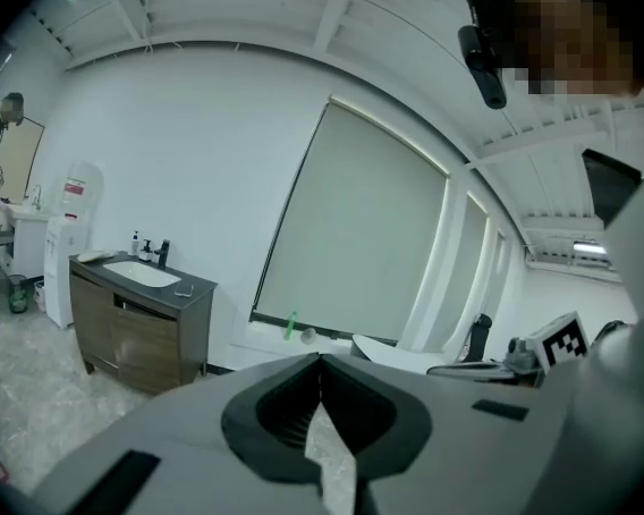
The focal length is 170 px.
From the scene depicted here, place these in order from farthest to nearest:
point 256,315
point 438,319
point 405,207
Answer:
point 438,319 > point 405,207 > point 256,315

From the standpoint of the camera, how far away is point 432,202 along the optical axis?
5.482ft

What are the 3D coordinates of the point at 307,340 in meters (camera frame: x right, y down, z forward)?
(-0.113, 0.665, 1.273)

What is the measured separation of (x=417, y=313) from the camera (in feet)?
5.361

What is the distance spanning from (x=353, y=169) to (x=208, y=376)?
2.080 meters

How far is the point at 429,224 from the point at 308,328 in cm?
162.0

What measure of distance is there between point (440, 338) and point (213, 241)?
267.4 cm

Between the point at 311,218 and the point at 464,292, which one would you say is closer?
the point at 311,218

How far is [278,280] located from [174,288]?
737 mm

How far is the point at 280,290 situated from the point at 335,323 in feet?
1.869

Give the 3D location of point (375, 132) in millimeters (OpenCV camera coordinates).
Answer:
(524, -1231, 1448)

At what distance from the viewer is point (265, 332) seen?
124.5 cm

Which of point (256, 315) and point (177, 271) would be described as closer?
point (177, 271)

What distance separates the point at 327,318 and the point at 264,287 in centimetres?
59.3

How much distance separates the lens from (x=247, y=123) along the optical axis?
1.013m

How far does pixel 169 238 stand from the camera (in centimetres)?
93.2

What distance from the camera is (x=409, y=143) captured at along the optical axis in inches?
60.31

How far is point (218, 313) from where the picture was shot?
1.051 m

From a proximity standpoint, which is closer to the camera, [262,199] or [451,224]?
[262,199]

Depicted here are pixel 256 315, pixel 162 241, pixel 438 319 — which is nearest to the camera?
pixel 162 241

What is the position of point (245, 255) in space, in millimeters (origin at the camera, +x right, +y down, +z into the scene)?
(-506, -15, 1079)

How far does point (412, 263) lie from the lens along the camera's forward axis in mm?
1639

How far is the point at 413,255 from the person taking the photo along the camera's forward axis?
1.635 meters
